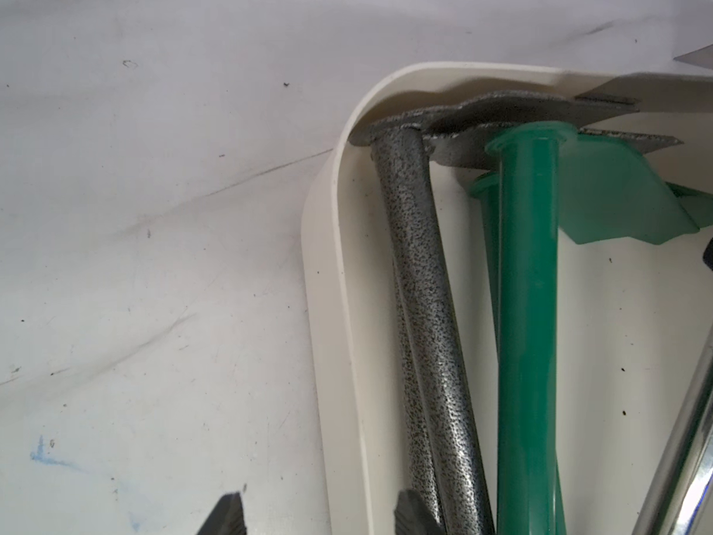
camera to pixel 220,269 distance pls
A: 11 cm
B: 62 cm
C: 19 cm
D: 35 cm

C

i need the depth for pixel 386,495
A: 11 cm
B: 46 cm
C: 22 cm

C

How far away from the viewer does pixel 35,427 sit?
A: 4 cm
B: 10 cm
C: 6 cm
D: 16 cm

D

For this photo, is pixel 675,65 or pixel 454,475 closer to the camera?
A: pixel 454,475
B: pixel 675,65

A

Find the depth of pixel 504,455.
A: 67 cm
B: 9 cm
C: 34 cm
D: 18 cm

D

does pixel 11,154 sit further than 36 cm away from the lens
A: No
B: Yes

A

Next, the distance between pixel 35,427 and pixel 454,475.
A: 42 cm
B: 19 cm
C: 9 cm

B

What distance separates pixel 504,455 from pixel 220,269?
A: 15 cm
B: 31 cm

A

